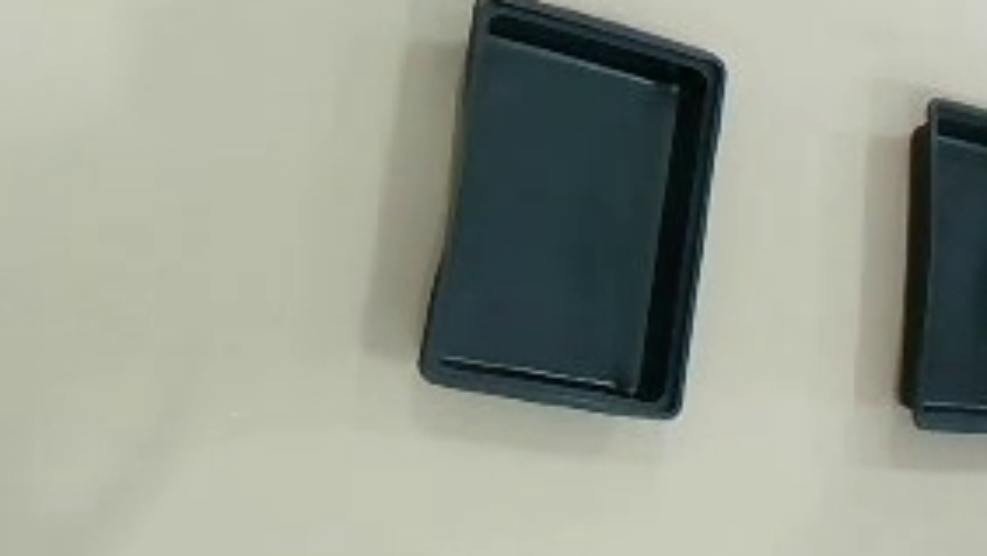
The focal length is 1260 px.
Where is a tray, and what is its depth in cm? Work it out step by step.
Pixel: (586, 113)
Edges: (457, 188), (702, 227)
Size in pixels = sqrt((702 - 457)^2 + (227 - 188)^2) = 248 px
True size ≈ 12.6 cm
Depth = focal length * true size / size in pixels = 1260 * 12.6 / 248 = 64.0 cm
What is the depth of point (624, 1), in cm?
63.7
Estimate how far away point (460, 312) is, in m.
0.61
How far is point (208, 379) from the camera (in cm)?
56.9
